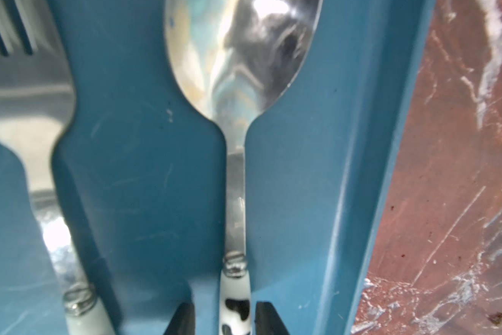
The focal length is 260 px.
[INFO] Cam-frame gripper up/down to face the spoon at (242, 31): Up
[INFO] end effector lateral offset to the fork at (13, 70): Left 47 millimetres
[INFO] side offset from the jaws to the spoon at (242, 31): Right 4 millimetres
[INFO] forward reach from the gripper tips to the spoon at (242, 31): 9 millimetres
